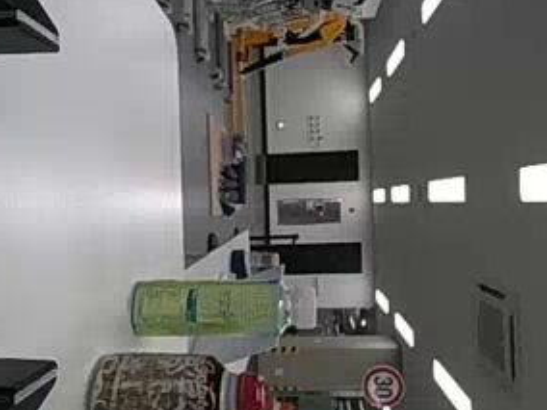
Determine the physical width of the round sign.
About 1.5 feet.
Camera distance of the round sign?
About 15.2 feet.
